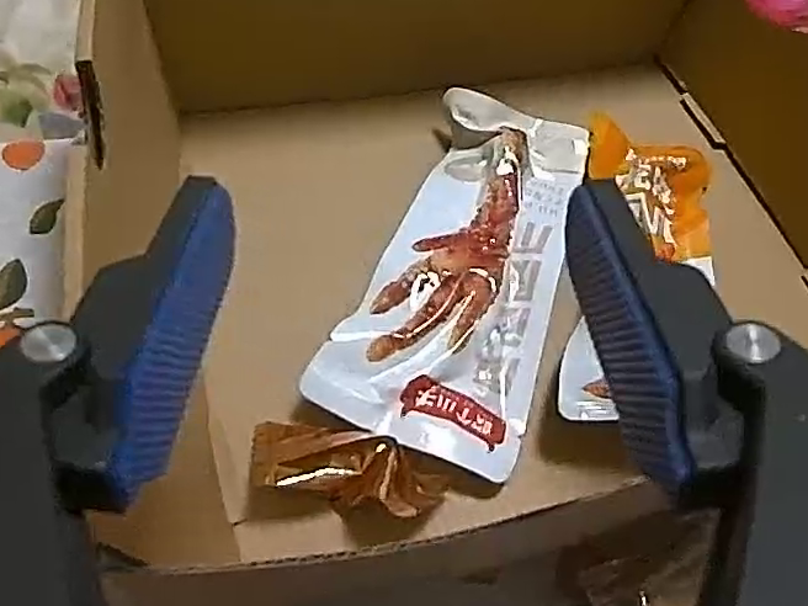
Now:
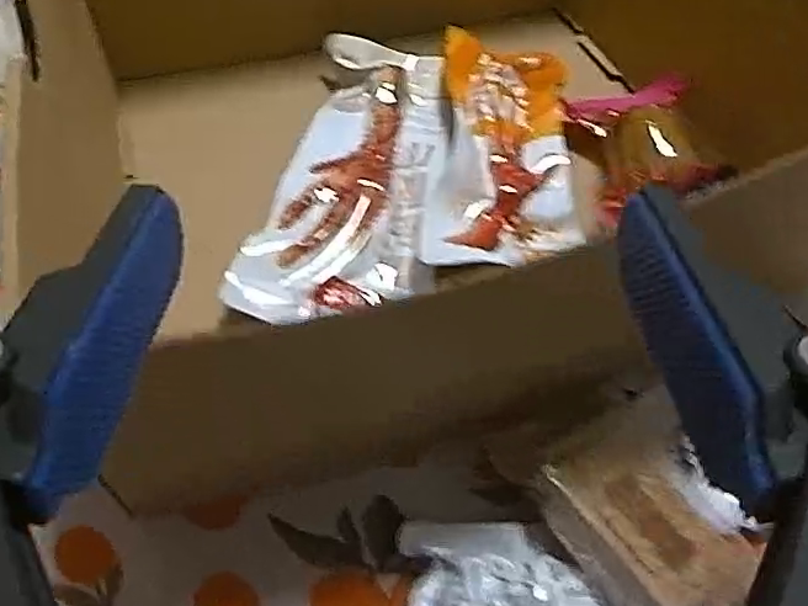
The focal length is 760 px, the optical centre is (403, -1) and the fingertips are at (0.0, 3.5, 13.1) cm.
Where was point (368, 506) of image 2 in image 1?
out of view
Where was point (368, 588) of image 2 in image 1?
out of view
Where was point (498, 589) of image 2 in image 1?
out of view
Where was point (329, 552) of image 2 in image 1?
out of view
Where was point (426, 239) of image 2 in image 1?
[531, 339]
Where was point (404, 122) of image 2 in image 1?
[522, 199]
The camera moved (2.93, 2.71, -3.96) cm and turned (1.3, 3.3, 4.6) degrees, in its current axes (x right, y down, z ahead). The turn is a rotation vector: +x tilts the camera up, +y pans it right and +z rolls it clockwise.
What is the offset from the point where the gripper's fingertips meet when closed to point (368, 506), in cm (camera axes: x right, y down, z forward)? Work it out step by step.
Match in image 1: out of view, so can't triangulate
Depth ~ 21.1 cm
Right of the camera ~ -1.1 cm
Down from the camera ~ 16.9 cm
Offset = (right, down, depth) - fingertips = (-1.1, 16.9, 21.1) - (0.0, 3.5, 13.1) = (-1.1, 13.4, 8.0) cm
Between the fingers? no
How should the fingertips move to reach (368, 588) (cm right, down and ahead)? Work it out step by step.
Match in image 1: out of view, so can't triangulate
Depth ~ 18.5 cm
Right of the camera ~ -1.1 cm
Down from the camera ~ 18.5 cm
Offset = (right, down, depth) - fingertips = (-1.1, 18.5, 18.5) - (0.0, 3.5, 13.1) = (-1.1, 15.0, 5.4) cm
Between the fingers? no
